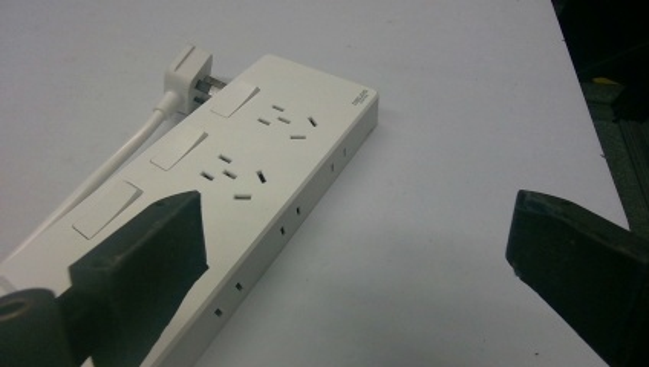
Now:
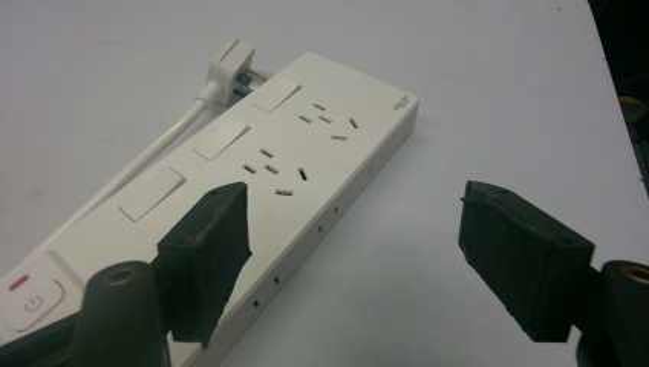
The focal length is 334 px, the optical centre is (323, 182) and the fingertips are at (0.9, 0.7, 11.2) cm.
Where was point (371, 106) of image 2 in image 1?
[330, 103]
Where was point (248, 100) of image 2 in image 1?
[206, 106]
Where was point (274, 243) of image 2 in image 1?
[232, 252]
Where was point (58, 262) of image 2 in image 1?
[5, 287]
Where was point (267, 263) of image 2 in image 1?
[223, 273]
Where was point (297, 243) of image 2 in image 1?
[257, 248]
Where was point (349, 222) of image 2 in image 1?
[314, 221]
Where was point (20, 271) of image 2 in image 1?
out of view
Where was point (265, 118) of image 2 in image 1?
[223, 123]
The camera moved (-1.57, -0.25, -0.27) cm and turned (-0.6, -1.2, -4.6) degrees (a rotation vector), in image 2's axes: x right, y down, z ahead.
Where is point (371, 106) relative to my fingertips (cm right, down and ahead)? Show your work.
In image 1: (330, 103)
Lens distortion: small
Corrected for the turn = (330, 103) rotated by (0.6, 1.2, 4.6) degrees = (343, 100)
Shift in x = 343 − 371 = -28 px
Pixels from centre = 343 − 323 = 20 px
Depth = (focal length × move right − pixels from centre × move ahead) / shift = (334 × (-1.57) − 20 × (-0.27)) / (-28) = (-524.38 − (-5.4)) / (-28) = -518.98 / (-28) = 18.5 cm
Right of the camera = (x − centre x) × depth / focal length = (371 − 323) × 18.5 / 334 = 2.7 cm
Down from the camera = (y − centre y) × depth / focal length = (106 − 182) × 18.5 / 334 = -4.2 cm
Offset = (right, down, depth) − fingertips = (2.7, -4.2, 18.5) − (0.9, 0.7, 11.2) = (1.8, -4.9, 7.3) cm
Between the fingers? no
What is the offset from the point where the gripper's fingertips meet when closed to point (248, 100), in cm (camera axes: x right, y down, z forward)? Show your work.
In image 1: (206, 106)
Lens distortion: small
Corrected for the turn = (206, 106) rotated by (0.6, 1.2, 4.6) degrees = (220, 94)
Shift in x = 220 − 248 = -28 px
Pixels from centre = 220 − 323 = -103 px
Depth = (focal length × move right − pixels from centre × move ahead) / shift = (334 × (-1.57) − (-103) × (-0.27)) / (-28) = (-524.38 − 27.81) / (-28) = -552.19 / (-28) = 19.7 cm
Right of the camera = (x − centre x) × depth / focal length = (248 − 323) × 19.7 / 334 = -4.4 cm
Down from the camera = (y − centre y) × depth / focal length = (100 − 182) × 19.7 / 334 = -4.8 cm
Offset = (right, down, depth) − fingertips = (-4.4, -4.8, 19.7) − (0.9, 0.7, 11.2) = (-5.3, -5.5, 8.5) cm
Between the fingers? no
